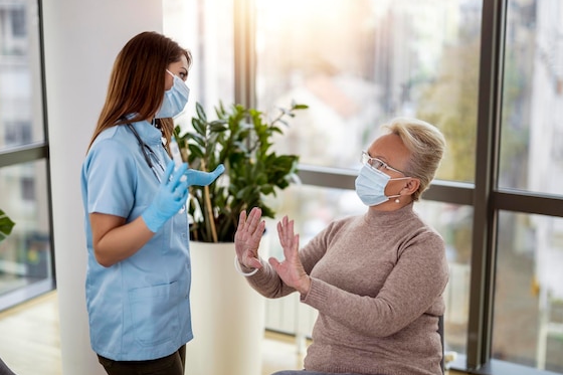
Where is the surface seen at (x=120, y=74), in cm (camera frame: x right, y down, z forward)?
(-43, -30, 215)

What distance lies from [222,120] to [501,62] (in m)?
1.19

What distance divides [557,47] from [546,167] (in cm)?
50

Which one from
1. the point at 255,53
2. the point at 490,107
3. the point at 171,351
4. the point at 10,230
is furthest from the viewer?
the point at 255,53

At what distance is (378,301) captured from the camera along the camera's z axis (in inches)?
86.8

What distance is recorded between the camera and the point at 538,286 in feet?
11.5

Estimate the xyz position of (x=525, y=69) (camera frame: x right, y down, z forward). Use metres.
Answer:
(1.02, -0.49, 3.37)

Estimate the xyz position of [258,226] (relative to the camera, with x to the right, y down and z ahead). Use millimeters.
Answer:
(-63, 109, 2257)

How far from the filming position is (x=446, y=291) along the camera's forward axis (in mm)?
3689

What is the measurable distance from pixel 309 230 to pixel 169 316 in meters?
1.80

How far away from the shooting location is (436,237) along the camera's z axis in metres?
2.31

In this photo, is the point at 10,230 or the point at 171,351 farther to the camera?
the point at 10,230

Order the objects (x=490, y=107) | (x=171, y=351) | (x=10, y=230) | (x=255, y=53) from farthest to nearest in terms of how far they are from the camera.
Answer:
1. (x=255, y=53)
2. (x=490, y=107)
3. (x=10, y=230)
4. (x=171, y=351)

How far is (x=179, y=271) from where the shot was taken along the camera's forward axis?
2272mm

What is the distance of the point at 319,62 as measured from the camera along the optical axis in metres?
3.87

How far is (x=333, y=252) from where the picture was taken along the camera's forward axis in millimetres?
2458

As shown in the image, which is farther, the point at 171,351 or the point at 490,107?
the point at 490,107

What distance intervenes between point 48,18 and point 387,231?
134 centimetres

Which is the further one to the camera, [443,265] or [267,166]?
[267,166]

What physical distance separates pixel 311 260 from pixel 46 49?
3.78ft

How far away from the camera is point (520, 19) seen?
334 cm

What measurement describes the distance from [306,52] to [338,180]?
2.08 ft

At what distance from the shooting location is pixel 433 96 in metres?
3.58
